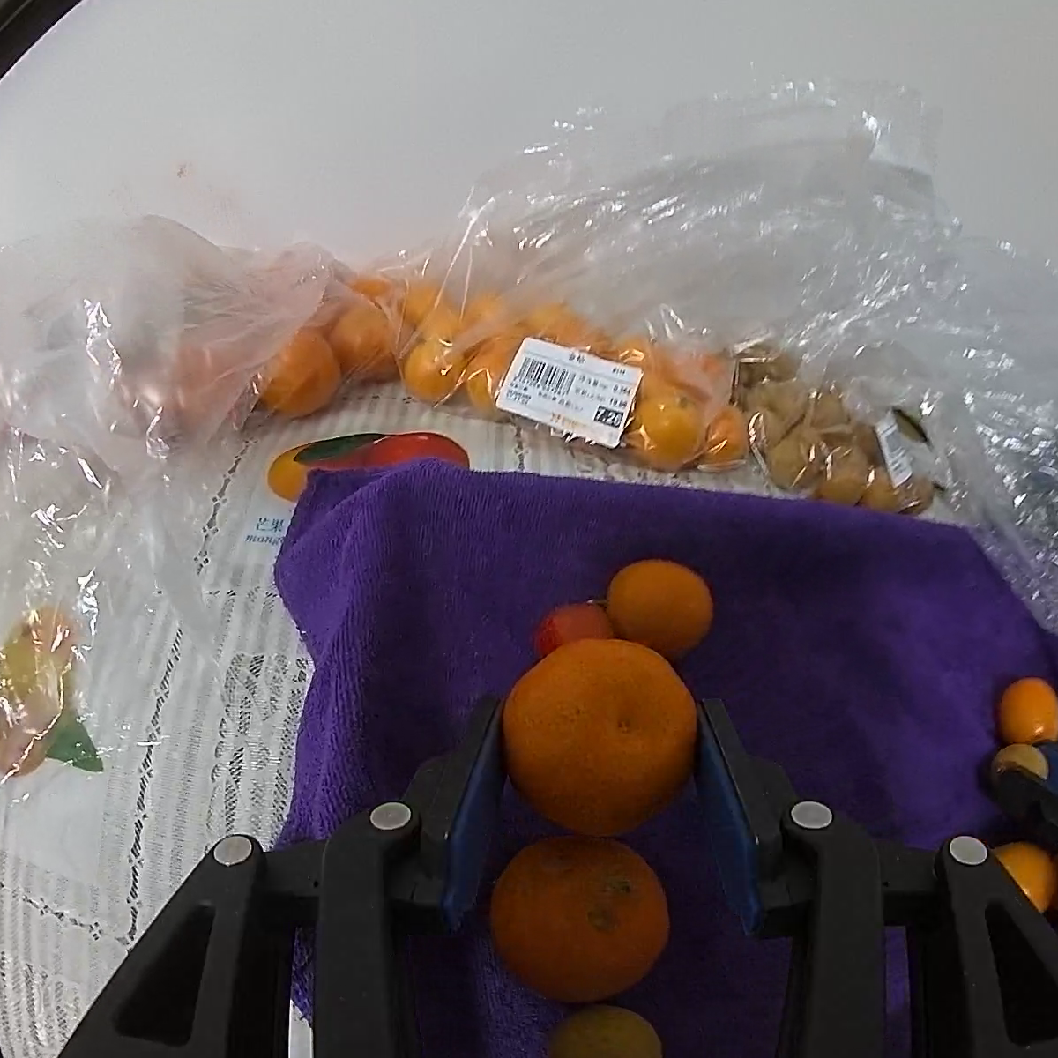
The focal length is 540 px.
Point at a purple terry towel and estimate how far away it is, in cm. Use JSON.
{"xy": [864, 645], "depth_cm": 20.2}
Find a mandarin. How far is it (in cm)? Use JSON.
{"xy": [580, 924], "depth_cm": 9.5}
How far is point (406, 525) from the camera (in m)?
0.15
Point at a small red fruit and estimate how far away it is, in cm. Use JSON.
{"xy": [575, 622], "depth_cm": 15.6}
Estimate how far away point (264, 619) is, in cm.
15.4
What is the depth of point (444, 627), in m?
0.15
